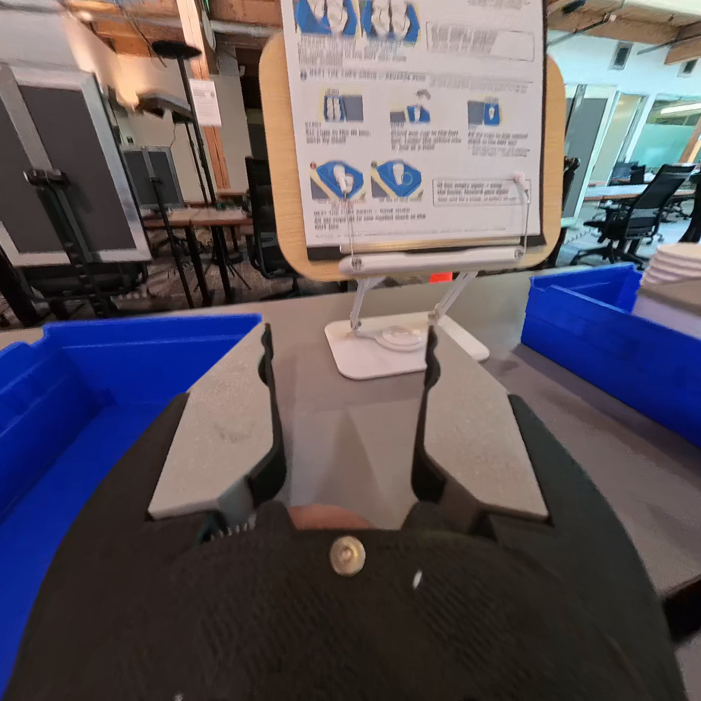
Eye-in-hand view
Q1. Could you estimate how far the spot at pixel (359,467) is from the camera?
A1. 270 millimetres.

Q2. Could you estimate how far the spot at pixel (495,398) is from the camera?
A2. 88 millimetres.

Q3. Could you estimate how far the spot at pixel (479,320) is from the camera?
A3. 527 millimetres.

